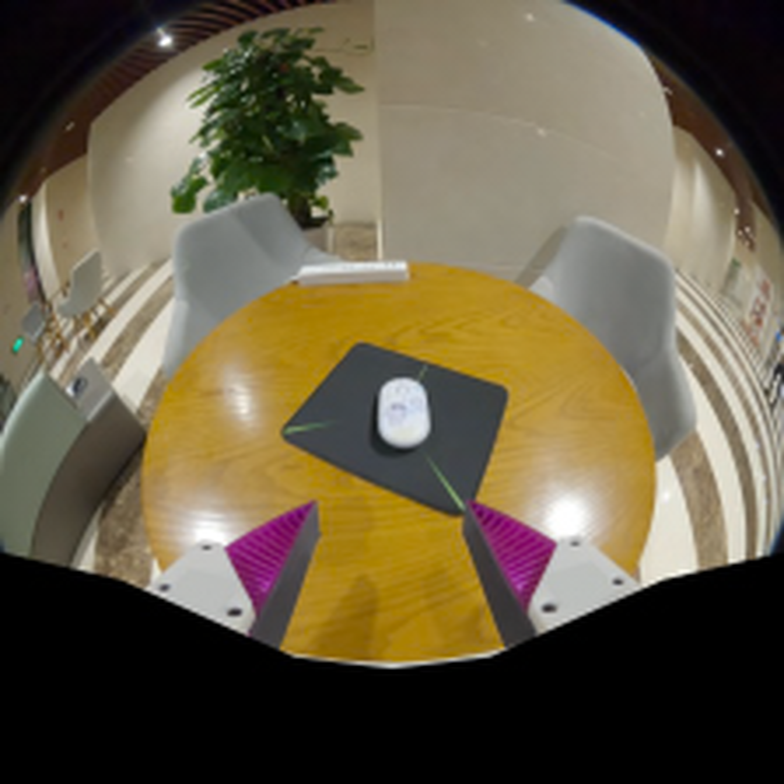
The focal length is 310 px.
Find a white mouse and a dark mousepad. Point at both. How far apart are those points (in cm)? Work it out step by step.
White mouse: pixel (404, 414), depth ≈ 35.3 cm
Dark mousepad: pixel (337, 425), depth ≈ 37.8 cm
Offset in the image plane ≈ 8.3 cm
Depth offset = 37.8 - 35.3 = 2.5 cm
Distance = √(offset in the image plane² + depth offset²) = √(8.3² + 2.5²) = 8.7 cm
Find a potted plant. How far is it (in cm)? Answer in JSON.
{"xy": [295, 138], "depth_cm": 93.3}
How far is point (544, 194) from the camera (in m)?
0.857
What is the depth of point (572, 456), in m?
0.337
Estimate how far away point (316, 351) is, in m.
0.476
